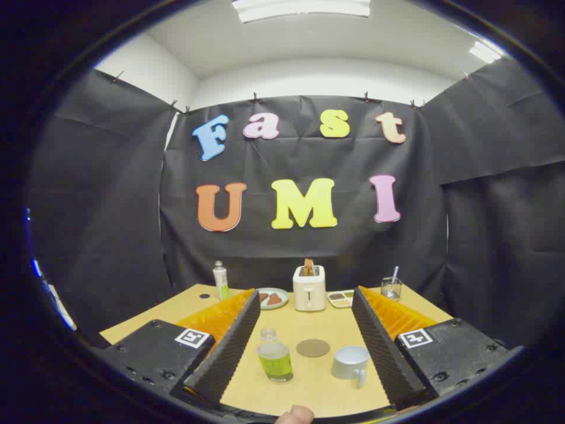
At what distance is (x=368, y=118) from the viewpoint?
989 millimetres

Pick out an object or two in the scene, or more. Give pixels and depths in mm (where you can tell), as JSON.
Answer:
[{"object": "round coaster", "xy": [312, 348], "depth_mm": 381}, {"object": "toaster", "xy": [309, 287], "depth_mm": 643}, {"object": "pale cup", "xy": [351, 363]}, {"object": "juice bottle", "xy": [273, 355], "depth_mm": 239}]

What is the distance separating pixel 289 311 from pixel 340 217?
1.914ft

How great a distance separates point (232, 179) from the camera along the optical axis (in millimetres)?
1069

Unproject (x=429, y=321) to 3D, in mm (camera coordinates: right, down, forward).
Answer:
(82, 74, 65)

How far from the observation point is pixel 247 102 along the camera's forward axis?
1.12 meters

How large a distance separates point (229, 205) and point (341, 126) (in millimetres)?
863

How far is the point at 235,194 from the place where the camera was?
1.05 meters

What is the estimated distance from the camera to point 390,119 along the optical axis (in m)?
0.95

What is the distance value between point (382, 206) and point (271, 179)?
628 mm

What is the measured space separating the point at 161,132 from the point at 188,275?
1126mm

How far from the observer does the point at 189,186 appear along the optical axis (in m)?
1.08

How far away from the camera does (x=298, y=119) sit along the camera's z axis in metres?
1.05

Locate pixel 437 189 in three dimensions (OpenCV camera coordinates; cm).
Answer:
(92.1, -16.2, 84.8)

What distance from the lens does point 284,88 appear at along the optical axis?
110.3cm
